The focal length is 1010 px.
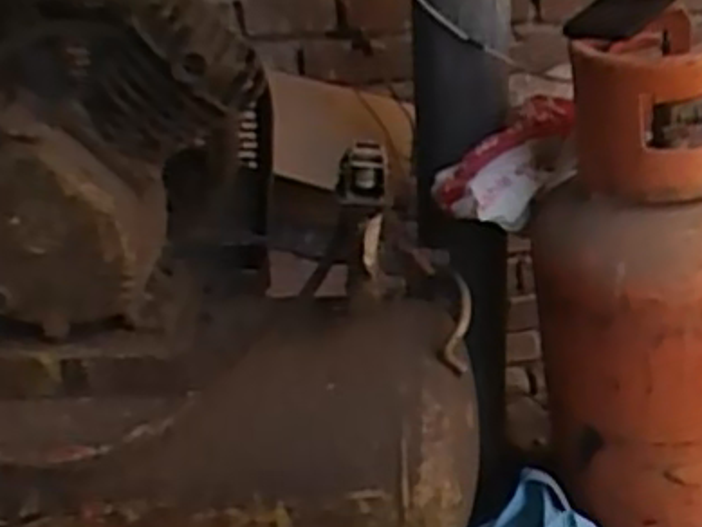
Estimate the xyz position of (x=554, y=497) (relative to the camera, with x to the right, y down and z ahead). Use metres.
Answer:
(0.231, 0.266, 1.116)

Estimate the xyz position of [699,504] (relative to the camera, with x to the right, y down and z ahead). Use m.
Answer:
(0.388, 0.269, 1.072)

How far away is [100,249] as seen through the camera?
927 millimetres

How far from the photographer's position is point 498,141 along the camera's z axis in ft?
3.690

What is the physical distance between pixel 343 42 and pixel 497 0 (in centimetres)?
29.1

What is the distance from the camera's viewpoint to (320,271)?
1.120m

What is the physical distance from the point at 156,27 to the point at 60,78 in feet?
0.779

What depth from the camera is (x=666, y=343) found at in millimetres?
974

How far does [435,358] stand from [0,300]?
0.395m

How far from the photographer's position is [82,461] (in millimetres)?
971

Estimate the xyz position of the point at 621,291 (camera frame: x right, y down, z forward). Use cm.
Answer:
(26.8, 2.7, 97.6)

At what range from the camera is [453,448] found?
0.983 metres

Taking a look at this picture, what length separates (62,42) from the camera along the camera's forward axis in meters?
1.050

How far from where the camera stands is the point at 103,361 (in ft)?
3.209

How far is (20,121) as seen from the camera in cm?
93.3

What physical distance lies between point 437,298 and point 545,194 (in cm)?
16.6

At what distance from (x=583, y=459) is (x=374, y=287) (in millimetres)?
355
